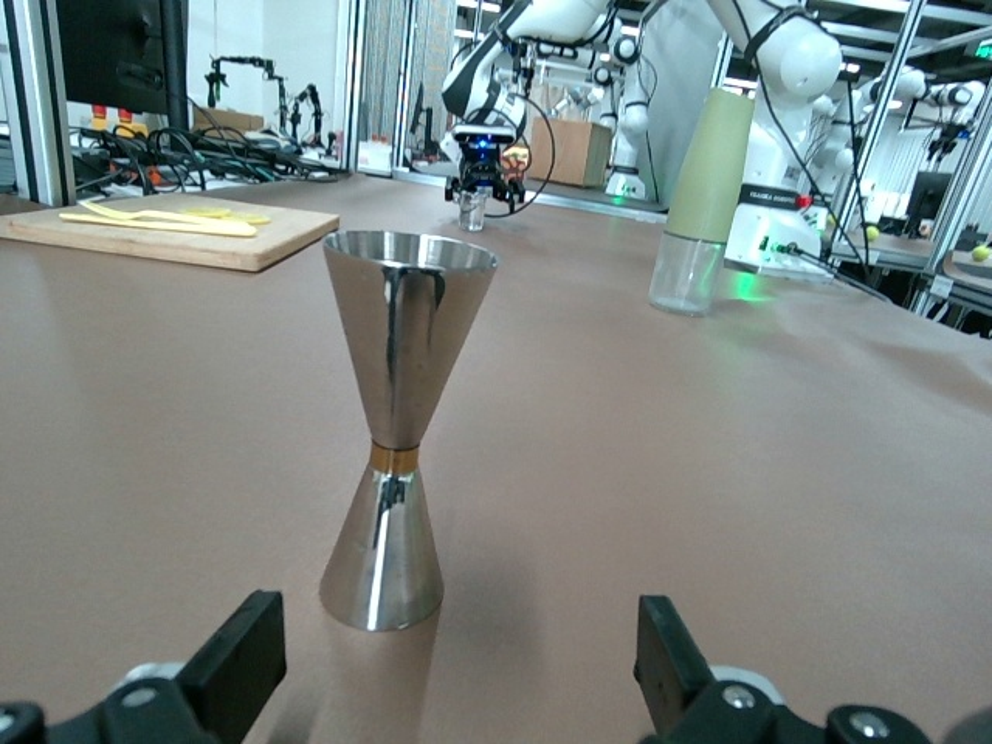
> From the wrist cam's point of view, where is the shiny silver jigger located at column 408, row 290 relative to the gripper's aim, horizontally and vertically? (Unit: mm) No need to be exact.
left by 12, up by 85
